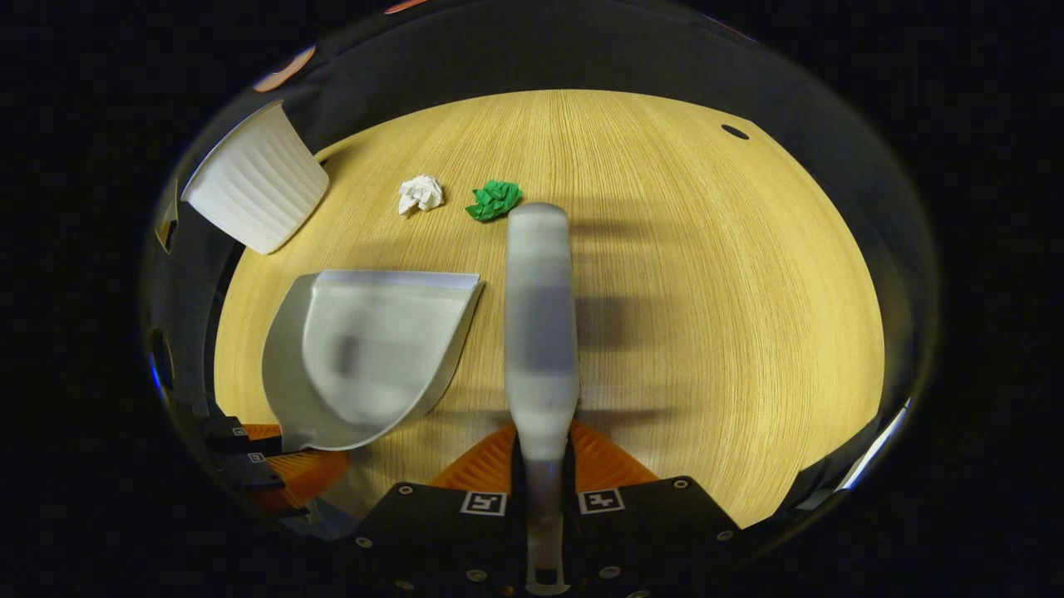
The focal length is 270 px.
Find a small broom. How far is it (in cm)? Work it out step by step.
Location: (540, 324)
Endpoints: (506, 399), (578, 399)
Apparent size = 578 - 506 = 72 px
True size ~ 3.1 cm
Depth = focal length * true size / apparent size = 270 * 3.1 / 72 = 11.6 cm
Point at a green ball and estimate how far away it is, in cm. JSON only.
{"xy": [494, 200], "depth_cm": 19.5}
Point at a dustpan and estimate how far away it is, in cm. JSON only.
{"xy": [374, 349], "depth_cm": 18.0}
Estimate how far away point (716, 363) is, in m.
0.147
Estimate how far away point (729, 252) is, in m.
0.176
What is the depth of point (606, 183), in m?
0.215
